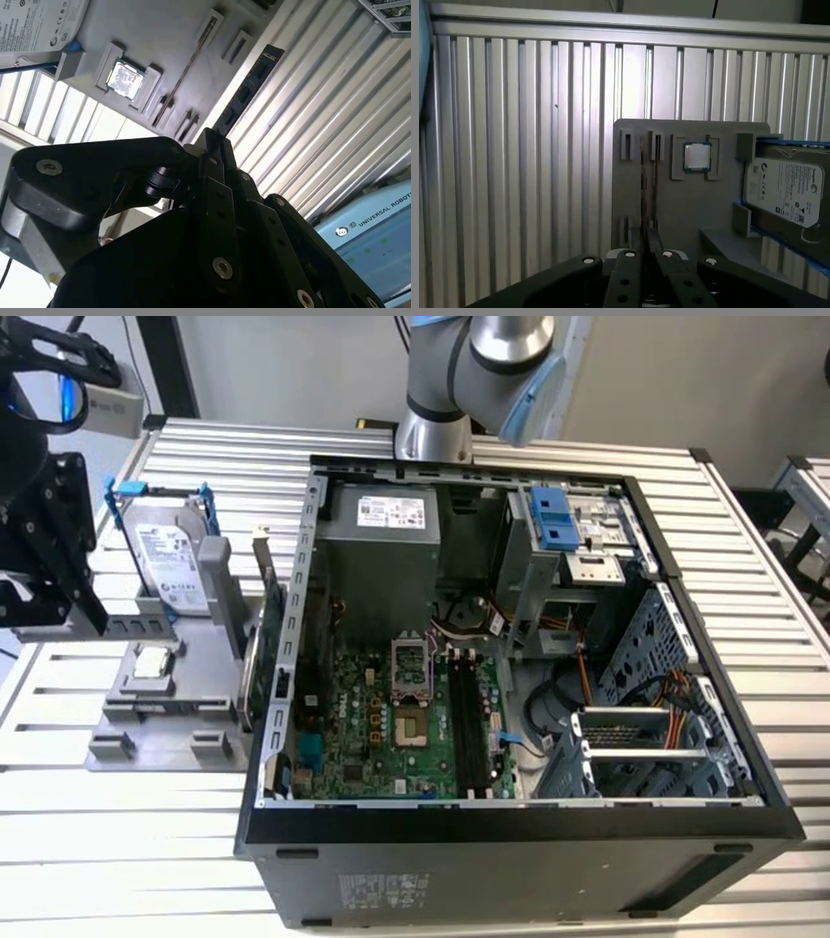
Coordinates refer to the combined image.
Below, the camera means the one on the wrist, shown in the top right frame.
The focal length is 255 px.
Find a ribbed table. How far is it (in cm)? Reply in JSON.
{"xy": [515, 167], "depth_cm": 31.5}
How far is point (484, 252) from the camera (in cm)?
32.2
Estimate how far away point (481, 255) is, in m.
0.323
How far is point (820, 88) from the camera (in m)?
0.334
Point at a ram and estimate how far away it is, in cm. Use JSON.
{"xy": [642, 189], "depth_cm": 32.0}
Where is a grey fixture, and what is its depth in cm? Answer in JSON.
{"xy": [690, 211], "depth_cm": 32.8}
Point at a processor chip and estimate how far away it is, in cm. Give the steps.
Position in the image: (697, 156)
Edges: (697, 143), (697, 170)
Size in the image = 170 - 143 = 27 px
Physical size ≈ 3.3 cm
Distance from the camera = focal length · physical size / size in the image = 255 · 3.3 / 27 = 31.2 cm
